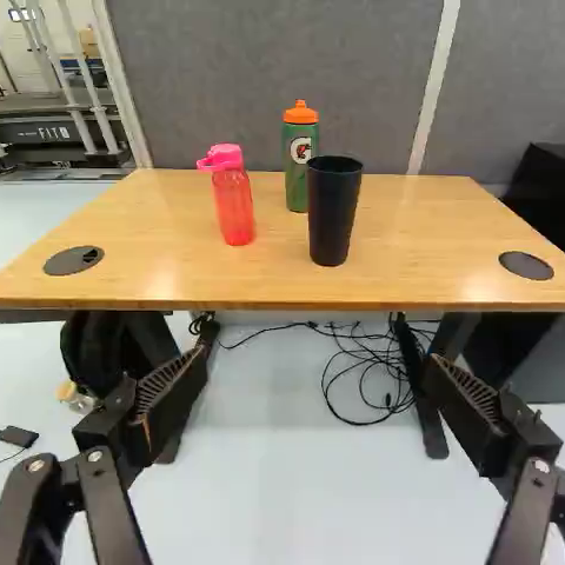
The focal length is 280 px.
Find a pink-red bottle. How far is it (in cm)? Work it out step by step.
Pixel: (223, 159)
Edge pixels: (216, 145), (241, 245)
Size in the image = sqrt((241 - 216)**2 + (245 - 145)**2) = 103 px
True size ~ 17.8 cm
Depth = focal length * true size / size in the image = 280 * 17.8 / 103 = 48.4 cm
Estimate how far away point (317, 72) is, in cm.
76.0
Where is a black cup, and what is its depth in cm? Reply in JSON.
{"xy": [334, 177], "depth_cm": 40.2}
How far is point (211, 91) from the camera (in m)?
0.780
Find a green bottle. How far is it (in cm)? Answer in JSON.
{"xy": [300, 118], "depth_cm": 55.1}
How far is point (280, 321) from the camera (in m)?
1.334
